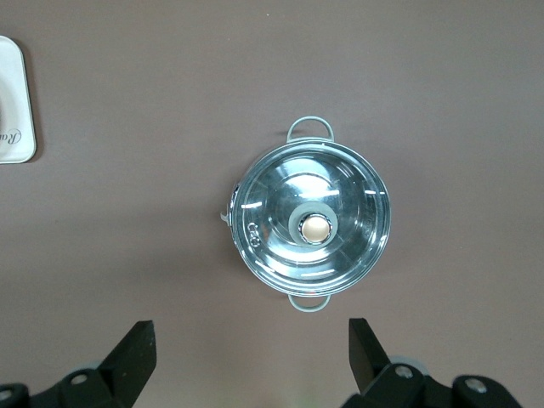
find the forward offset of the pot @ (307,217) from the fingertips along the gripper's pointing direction Approx. 0.289 m.
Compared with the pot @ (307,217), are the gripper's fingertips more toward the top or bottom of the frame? The gripper's fingertips are closer to the bottom edge than the pot @ (307,217).
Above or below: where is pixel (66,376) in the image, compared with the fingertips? Pixel (66,376) appears below the fingertips in the image.
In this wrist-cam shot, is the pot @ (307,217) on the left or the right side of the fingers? Confirmed: right.
